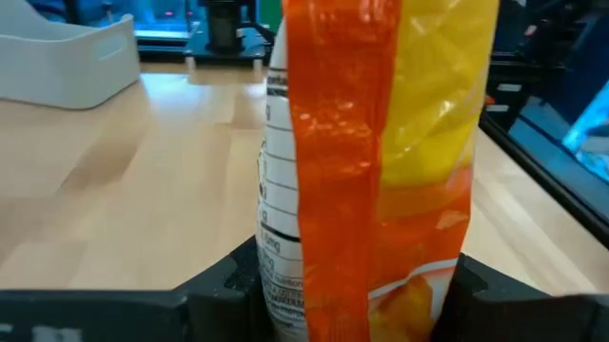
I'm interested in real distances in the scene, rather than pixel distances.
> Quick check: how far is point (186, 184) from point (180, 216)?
4.0 centimeters
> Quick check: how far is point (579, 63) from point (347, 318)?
314.1 centimeters
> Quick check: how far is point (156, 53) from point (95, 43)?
16.0 centimeters
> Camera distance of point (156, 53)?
50.5 centimeters
